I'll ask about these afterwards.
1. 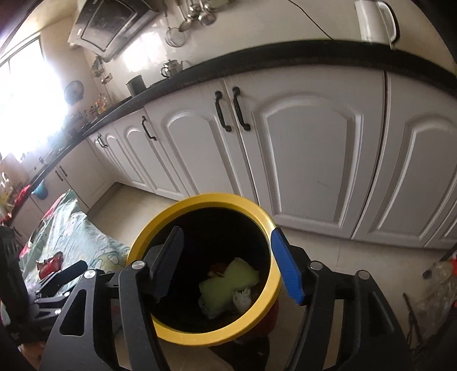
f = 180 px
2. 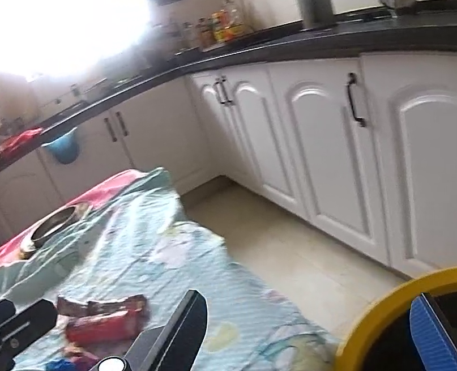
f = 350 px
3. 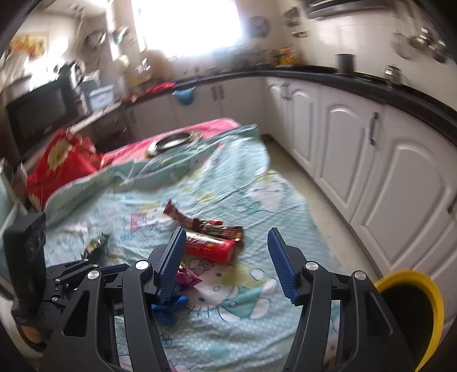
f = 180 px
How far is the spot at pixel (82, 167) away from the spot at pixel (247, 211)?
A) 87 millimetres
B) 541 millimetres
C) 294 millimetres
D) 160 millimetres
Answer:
B
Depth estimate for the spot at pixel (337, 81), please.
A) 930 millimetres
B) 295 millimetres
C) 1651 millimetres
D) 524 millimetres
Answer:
D
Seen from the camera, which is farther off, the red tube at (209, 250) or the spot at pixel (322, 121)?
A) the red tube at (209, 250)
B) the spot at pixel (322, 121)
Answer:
B
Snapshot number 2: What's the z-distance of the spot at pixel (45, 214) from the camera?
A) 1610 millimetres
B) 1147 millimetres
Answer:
A
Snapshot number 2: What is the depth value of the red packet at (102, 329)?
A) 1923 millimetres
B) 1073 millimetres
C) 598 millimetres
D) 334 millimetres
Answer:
D
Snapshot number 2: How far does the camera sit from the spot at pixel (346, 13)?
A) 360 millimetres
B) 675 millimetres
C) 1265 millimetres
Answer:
C
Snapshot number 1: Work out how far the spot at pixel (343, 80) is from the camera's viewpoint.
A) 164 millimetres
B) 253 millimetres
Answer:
B
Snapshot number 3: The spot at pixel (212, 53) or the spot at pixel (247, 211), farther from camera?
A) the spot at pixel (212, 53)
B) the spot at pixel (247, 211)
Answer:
A
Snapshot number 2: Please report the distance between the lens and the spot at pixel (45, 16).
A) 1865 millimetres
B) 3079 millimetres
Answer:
A
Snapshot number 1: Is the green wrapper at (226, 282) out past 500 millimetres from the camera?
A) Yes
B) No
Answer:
B
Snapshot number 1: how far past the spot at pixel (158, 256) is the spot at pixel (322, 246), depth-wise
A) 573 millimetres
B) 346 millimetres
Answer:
A
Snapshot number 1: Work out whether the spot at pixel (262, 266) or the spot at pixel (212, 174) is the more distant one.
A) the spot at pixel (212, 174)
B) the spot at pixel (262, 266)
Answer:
A
